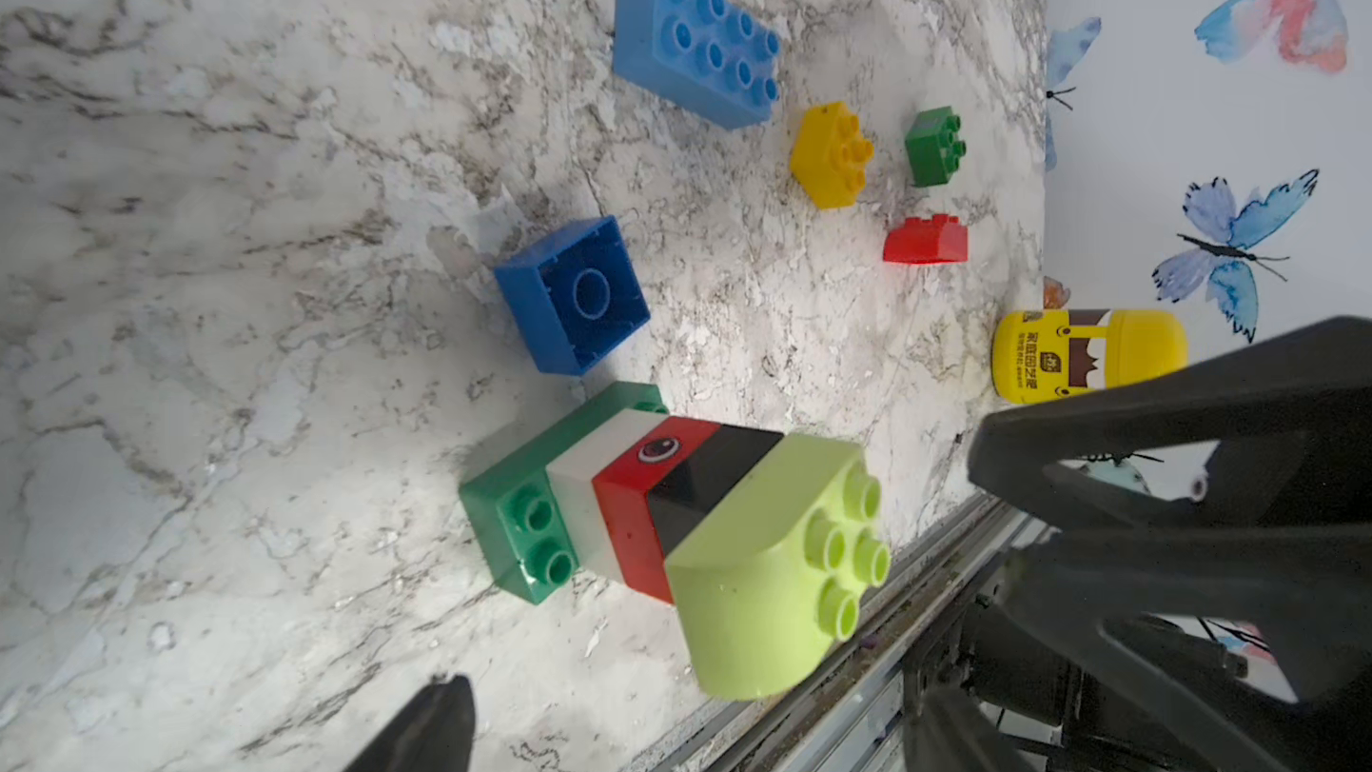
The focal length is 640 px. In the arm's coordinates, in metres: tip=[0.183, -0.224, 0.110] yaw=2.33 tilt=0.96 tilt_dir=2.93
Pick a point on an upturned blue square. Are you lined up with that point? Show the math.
Upturned blue square: pixel (571, 296)
Where the gripper would land, going straight down: (377, 567)
Error right in the image ≈ 0.041 m
Error up in the image ≈ 0.065 m
Image right, in the arm's axes = (cos(yaw), sin(yaw)) = (cos(2.33), sin(2.33)) = (-0.688, 0.725)
Image up, in the arm's axes = (-sin(yaw), cos(yaw)) = (-0.725, -0.688)
Move = error right · image right + error up · image up = 0.041 · (-0.688, 0.725) + 0.065 · (-0.725, -0.688) = (-0.075, -0.015) m
New position = tip + move = (0.183, -0.224) + (-0.075, -0.015) = (0.108, -0.239) m
Distance to move = √((-0.075)² + (-0.015)²) = 0.076 m
Lined up (within 0.02 m)? 0.076 ≥ 0.02, so no
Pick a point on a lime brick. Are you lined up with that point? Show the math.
Lime brick: pixel (761, 567)
Where the gripper would land, going straight down: (377, 567)
Error right in the image ≈ 0.024 m
Error up in the image ≈ 0.014 m
Image right, in the arm's axes = (cos(yaw), sin(yaw)) = (cos(2.33), sin(2.33)) = (-0.688, 0.725)
Image up, in the arm's axes = (-sin(yaw), cos(yaw)) = (-0.725, -0.688)
Move = error right · image right + error up · image up = 0.024 · (-0.688, 0.725) + 0.014 · (-0.725, -0.688) = (-0.027, 0.008) m
New position = tip + move = (0.183, -0.224) + (-0.027, 0.008) = (0.156, -0.216) m
Distance to move = √((-0.027)² + 0.008²) = 0.028 m
Lined up (within 0.02 m)? 0.028 ≥ 0.02, so no
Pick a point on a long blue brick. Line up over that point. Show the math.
Long blue brick: pixel (695, 39)
Where the gripper would land, going straight down: (377, 567)
Error right in the image ≈ 0.093 m
Error up in the image ≈ 0.149 m
Image right, in the arm's axes = (cos(yaw), sin(yaw)) = (cos(2.33), sin(2.33)) = (-0.688, 0.725)
Image up, in the arm's axes = (-sin(yaw), cos(yaw)) = (-0.725, -0.688)
Move = error right · image right + error up · image up = 0.093 · (-0.688, 0.725) + 0.149 · (-0.725, -0.688) = (-0.172, -0.035) m
New position = tip + move = (0.183, -0.224) + (-0.172, -0.035) = (0.011, -0.259) m
Distance to move = √((-0.172)² + (-0.035)²) = 0.176 m
Lined up to begin with (within 0.02 m)? 0.176 ≥ 0.02, so no
